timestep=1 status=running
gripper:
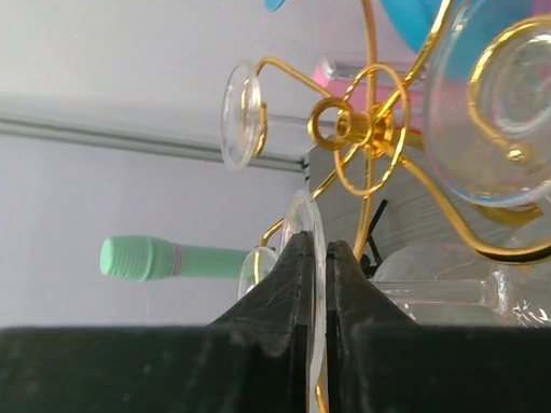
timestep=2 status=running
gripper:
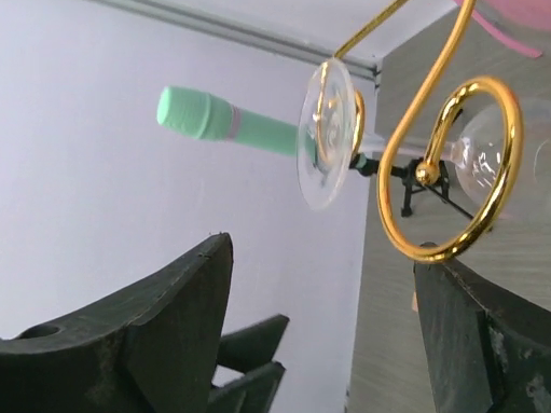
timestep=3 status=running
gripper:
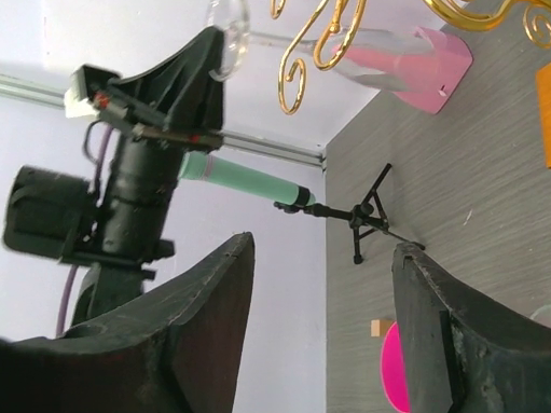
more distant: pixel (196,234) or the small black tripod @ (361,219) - pixel (196,234)
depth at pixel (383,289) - 30.0 in
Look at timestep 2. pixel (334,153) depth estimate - 8.3 in
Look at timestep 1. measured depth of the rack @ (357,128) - 7.6 in
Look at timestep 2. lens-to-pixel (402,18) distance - 30.3 in
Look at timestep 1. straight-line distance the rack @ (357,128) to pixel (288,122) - 27.2 in
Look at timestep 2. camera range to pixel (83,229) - 31.4 in
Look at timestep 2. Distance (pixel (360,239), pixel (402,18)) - 16.8 in
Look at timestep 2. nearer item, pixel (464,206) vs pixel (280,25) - pixel (464,206)
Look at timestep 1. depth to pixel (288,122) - 34.4 in
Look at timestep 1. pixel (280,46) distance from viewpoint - 25.6 in
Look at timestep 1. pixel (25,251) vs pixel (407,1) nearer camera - pixel (407,1)
